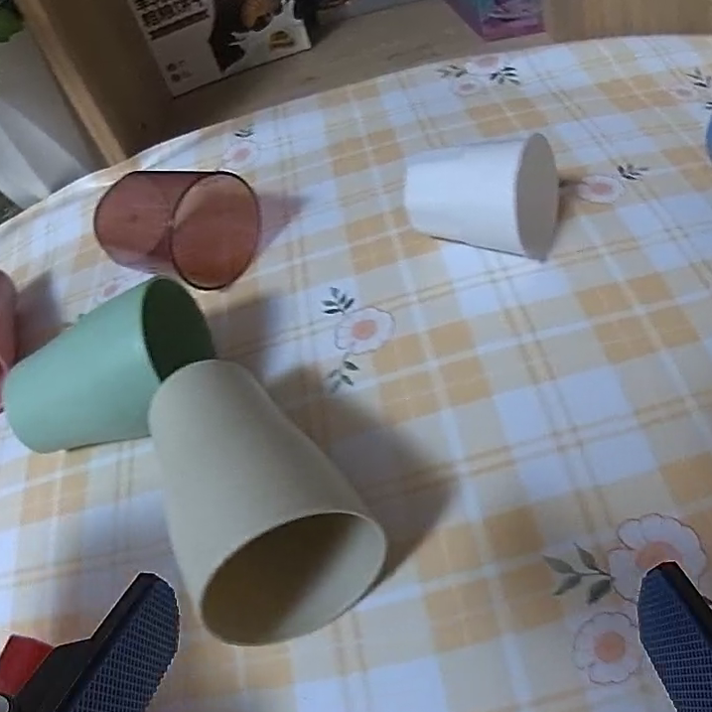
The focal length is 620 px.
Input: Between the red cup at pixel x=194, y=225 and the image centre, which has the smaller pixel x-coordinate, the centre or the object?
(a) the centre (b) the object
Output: (b) the object
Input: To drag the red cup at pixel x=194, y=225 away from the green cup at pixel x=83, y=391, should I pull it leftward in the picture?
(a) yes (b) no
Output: (b) no
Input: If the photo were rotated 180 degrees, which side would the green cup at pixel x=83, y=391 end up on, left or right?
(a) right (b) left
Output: (a) right
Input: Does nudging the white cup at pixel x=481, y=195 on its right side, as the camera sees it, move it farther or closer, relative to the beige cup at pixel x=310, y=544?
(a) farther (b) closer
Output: (b) closer
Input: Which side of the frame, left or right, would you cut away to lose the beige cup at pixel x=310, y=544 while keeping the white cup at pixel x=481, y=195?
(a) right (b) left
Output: (b) left
